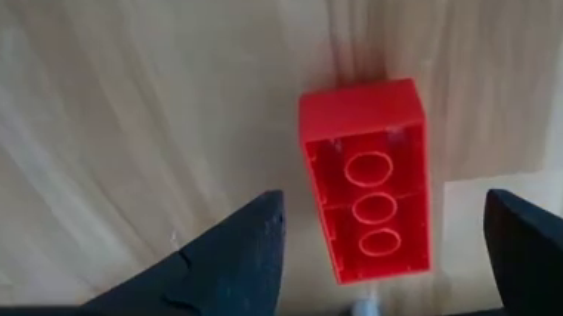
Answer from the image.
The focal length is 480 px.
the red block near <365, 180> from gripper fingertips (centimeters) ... 2
